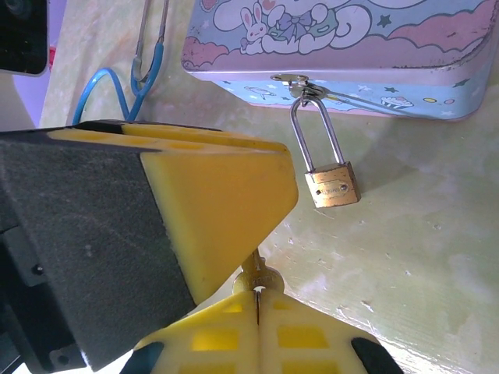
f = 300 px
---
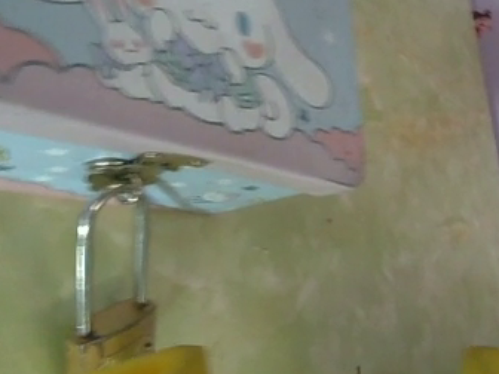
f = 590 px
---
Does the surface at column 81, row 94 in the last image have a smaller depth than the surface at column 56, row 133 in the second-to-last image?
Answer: no
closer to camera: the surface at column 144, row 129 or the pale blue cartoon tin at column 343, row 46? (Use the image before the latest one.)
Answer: surface at column 144, row 129
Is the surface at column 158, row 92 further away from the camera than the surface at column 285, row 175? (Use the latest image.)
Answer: no
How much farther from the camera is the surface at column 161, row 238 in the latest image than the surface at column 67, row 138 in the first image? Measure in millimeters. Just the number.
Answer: 168
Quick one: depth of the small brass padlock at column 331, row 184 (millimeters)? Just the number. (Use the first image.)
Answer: 193
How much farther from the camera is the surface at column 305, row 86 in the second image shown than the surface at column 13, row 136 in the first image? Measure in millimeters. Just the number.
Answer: 138
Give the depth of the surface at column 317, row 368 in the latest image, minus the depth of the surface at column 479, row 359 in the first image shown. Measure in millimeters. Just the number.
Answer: 144
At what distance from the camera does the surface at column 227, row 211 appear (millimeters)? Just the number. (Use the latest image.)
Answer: 270
